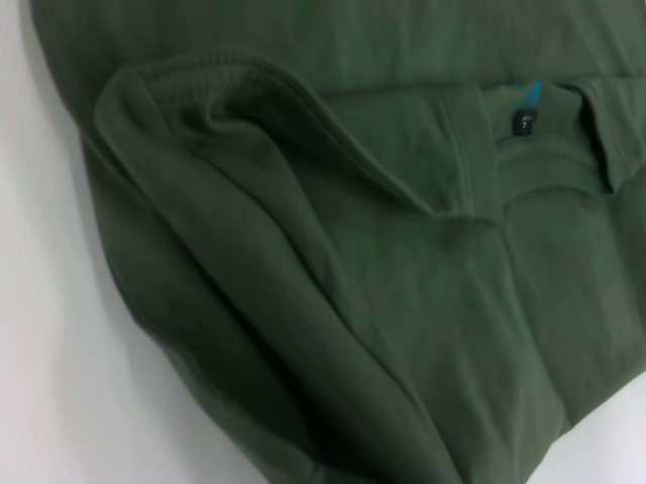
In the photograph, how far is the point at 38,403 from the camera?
0.564 feet

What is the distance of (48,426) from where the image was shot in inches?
6.81

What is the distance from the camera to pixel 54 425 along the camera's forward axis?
17.4 cm
